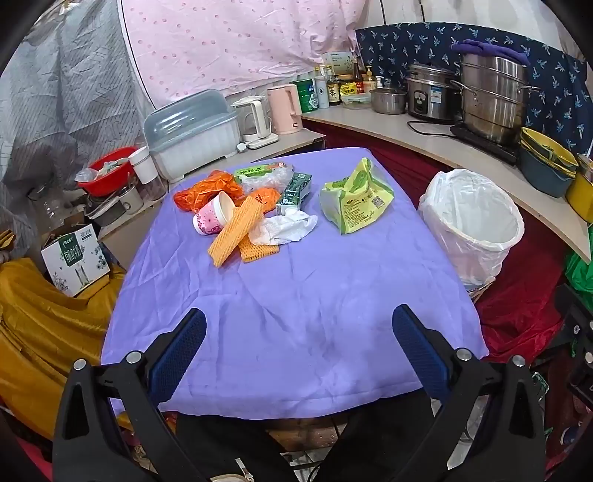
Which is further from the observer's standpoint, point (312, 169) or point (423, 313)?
point (312, 169)

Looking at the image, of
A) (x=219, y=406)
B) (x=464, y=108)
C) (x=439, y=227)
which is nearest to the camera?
(x=219, y=406)

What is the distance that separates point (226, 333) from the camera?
30.8cm

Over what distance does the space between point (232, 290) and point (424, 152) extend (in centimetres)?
64.4

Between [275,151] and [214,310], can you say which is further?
[275,151]

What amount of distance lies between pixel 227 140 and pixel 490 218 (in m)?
0.97

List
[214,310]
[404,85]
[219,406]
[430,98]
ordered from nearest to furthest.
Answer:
[219,406] → [214,310] → [430,98] → [404,85]

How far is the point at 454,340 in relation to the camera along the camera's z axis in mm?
244

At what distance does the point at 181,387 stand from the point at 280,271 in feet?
0.82

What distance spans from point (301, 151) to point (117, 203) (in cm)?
80.4

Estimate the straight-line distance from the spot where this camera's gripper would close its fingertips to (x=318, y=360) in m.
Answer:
0.18

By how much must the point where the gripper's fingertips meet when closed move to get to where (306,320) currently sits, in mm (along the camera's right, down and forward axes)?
(13, 77, 179)

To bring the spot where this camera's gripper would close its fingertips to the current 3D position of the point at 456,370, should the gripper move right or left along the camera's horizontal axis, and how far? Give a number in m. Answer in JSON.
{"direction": "right", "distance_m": 0.056}

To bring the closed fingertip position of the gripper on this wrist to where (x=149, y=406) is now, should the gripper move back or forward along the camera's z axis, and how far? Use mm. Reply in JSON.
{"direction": "back", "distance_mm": 88}

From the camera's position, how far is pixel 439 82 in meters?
0.64

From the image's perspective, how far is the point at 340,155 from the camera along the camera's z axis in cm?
67.7

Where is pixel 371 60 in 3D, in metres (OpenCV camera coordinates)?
(0.471, -1.150, 1.065)

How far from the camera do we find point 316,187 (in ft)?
1.83

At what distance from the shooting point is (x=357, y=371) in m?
0.25

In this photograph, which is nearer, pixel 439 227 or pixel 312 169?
pixel 439 227

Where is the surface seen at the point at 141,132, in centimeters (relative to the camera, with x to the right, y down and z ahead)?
(-71.1, -49.6, 77.5)

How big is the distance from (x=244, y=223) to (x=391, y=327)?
295 mm

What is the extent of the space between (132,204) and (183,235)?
1.413ft

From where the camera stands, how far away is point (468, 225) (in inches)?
20.07

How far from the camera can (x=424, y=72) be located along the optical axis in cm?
64.4

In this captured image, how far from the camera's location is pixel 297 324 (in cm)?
30.7

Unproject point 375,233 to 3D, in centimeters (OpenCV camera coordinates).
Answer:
(14.6, -1.3, 41.2)
